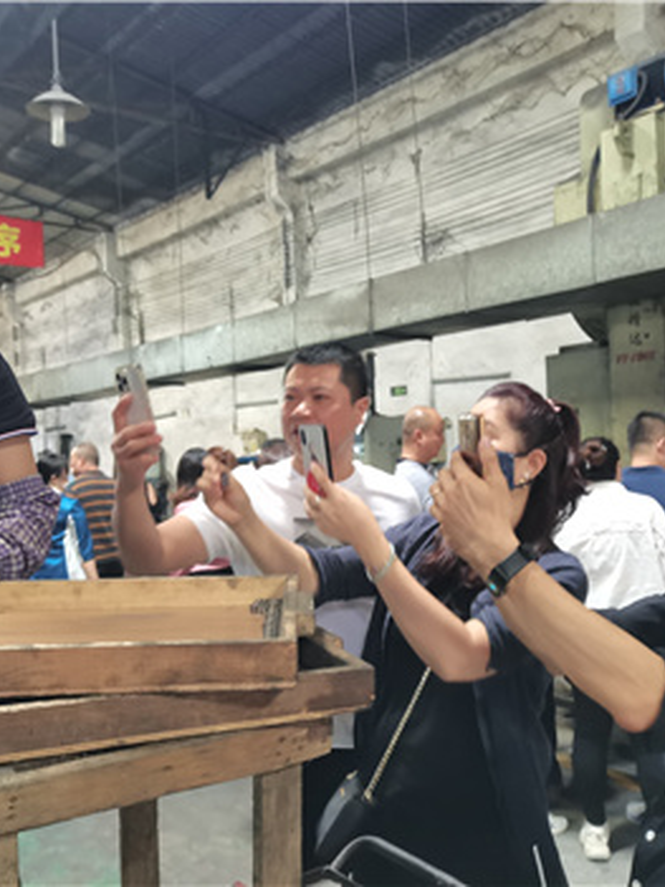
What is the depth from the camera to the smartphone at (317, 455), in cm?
147.0
